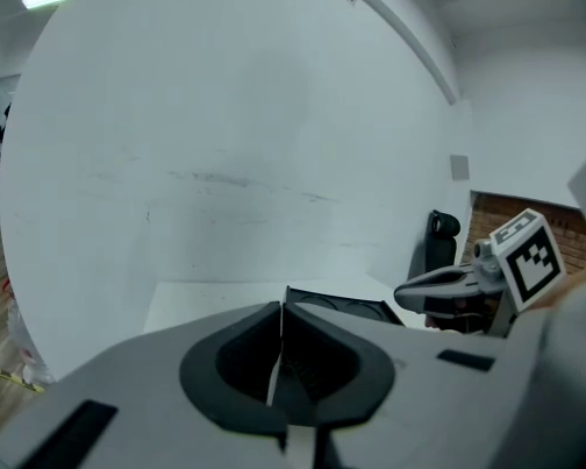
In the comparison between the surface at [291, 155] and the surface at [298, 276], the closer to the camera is the surface at [291, 155].
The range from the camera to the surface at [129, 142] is 274 mm.
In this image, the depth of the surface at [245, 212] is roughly 456 mm.
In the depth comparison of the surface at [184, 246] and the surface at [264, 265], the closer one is the surface at [184, 246].
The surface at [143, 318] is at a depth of 389 mm.
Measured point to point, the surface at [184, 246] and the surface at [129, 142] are 287 mm apart.
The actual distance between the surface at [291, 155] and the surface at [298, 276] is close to 391 mm.
